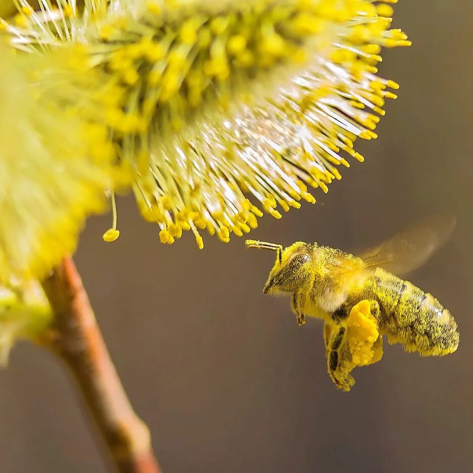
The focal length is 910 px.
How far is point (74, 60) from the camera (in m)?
0.044
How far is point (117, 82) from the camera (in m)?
0.047
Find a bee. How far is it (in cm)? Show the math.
Pixel: (366, 296)
Edges: (265, 285), (451, 315)
Apparent size = sqrt((451 - 265)^2 + (315 - 285)^2) = 188 px
Real size ≈ 1.2 cm
Depth = focal length * real size / apparent size = 910 * 1.2 / 188 = 5.8 cm
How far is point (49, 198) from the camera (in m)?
0.044
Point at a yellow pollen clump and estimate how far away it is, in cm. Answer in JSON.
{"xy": [363, 335], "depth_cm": 5.7}
